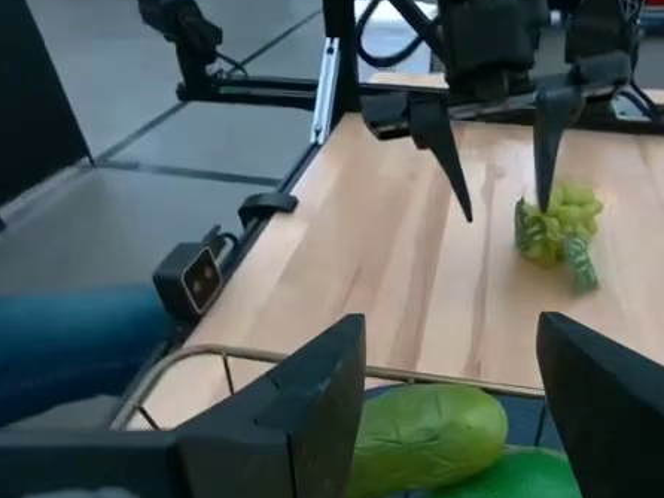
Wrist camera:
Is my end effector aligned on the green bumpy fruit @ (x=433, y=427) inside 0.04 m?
No.
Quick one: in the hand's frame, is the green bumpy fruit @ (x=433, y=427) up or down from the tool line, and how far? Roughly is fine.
6 cm down.
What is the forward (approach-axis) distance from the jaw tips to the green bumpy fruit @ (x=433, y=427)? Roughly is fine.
4 cm forward.
